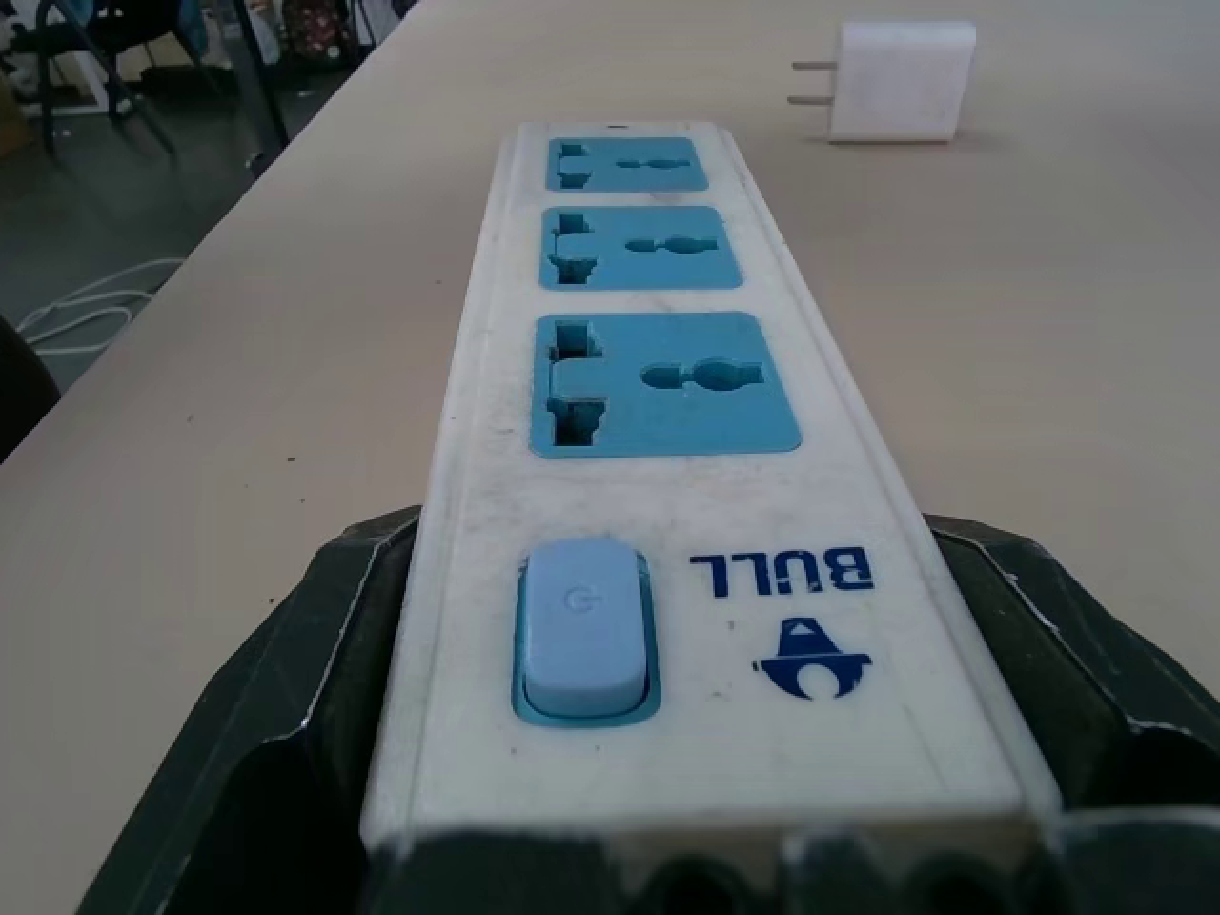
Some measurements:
### Starting at the camera, which would the arm touch after the longer straight move, the small white plastic charger block near column 904, row 71 or the power strip?
the small white plastic charger block

### Interpolating halfway from the switch toward the small white plastic charger block near column 904, row 71, is the new point to the right or left of where you started?
right

### If a spotlight sweeping sideways lit the small white plastic charger block near column 904, row 71 first and then the power strip, which way was it moving, right or left?
left

### In image coordinates where y increases downward, which object has the smaller y value: the power strip or the small white plastic charger block near column 904, row 71?
the small white plastic charger block

### If the small white plastic charger block near column 904, row 71 is ranked as more distant from the camera than the power strip, is that ranking correct or wrong?
correct

